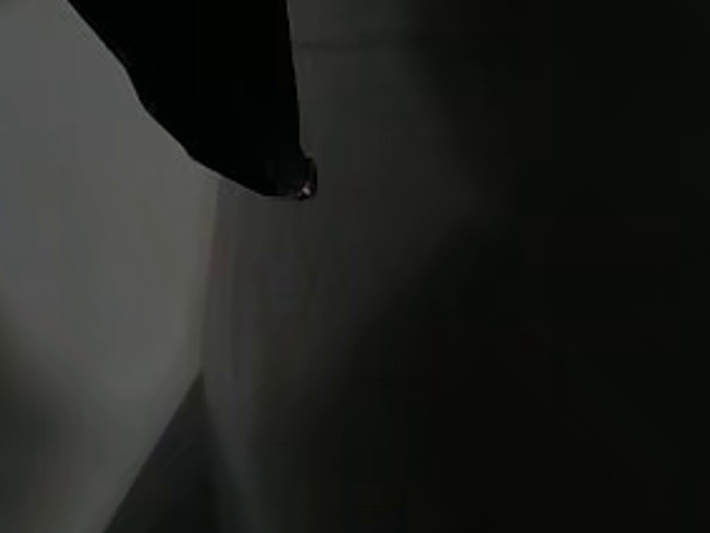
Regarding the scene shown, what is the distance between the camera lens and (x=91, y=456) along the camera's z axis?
0.923m

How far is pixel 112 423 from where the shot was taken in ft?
3.001

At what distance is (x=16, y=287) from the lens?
0.845 m

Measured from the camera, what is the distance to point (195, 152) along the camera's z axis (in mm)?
103

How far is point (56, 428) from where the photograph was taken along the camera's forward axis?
901 millimetres

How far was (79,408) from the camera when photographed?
0.899 metres

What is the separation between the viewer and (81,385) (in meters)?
0.892
